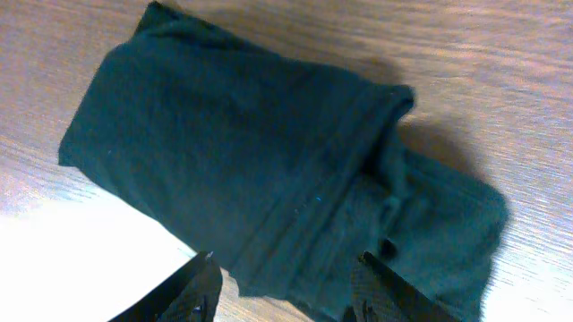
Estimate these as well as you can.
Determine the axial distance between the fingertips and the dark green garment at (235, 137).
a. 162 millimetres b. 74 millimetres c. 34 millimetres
b.
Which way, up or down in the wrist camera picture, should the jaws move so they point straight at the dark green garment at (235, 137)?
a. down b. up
b.
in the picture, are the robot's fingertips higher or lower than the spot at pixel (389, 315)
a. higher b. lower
a.
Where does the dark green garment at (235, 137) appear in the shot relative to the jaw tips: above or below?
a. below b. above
b.
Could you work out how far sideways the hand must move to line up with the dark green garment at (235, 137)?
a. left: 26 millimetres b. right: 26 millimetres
a.
